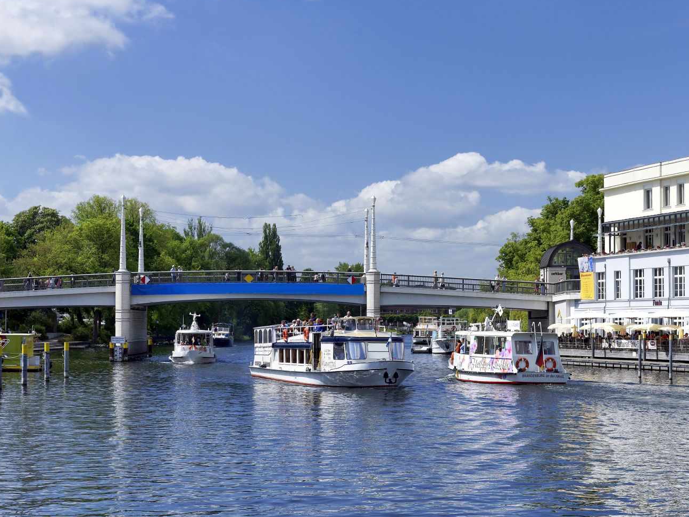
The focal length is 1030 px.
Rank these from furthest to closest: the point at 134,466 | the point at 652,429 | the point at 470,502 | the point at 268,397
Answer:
the point at 268,397, the point at 652,429, the point at 134,466, the point at 470,502

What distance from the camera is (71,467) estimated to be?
3174 centimetres

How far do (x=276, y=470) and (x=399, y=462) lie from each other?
13.1 ft

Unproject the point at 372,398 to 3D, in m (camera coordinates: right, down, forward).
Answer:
(1.53, 7.58, 55.44)

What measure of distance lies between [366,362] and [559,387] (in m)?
11.8

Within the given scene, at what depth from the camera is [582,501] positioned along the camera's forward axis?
25374 mm

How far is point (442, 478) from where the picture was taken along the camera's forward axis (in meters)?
28.7

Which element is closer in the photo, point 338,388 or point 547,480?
point 547,480

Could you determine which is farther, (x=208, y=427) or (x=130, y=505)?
(x=208, y=427)

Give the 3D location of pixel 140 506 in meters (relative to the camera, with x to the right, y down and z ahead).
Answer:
(-5.01, 6.09, 25.45)

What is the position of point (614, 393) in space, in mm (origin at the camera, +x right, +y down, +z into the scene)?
(14843, 7440, 55740)

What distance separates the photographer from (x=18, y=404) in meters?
52.2

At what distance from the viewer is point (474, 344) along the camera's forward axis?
66.4 meters

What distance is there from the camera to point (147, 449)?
119 feet

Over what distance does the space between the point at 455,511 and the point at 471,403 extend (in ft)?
94.1

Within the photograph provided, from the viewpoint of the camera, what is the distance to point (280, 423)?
4396 centimetres

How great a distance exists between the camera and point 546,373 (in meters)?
61.9

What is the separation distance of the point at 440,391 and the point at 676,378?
17670 mm

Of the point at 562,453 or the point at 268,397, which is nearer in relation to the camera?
the point at 562,453

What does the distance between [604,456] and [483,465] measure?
4.49 metres

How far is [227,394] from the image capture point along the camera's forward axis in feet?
199

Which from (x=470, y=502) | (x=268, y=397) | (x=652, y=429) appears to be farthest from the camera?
(x=268, y=397)

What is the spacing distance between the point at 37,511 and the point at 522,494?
474 inches
